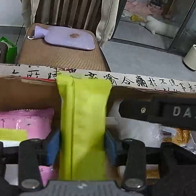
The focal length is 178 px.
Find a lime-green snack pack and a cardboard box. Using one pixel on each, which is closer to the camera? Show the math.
Lime-green snack pack: at (83, 120), depth ~ 14.1 cm
Cardboard box: at (14, 92), depth ~ 17.5 cm
Comparison: 14.1 < 17.5
Answer: lime-green snack pack
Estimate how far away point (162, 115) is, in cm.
11.2
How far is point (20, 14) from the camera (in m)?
1.355
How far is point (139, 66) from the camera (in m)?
1.663
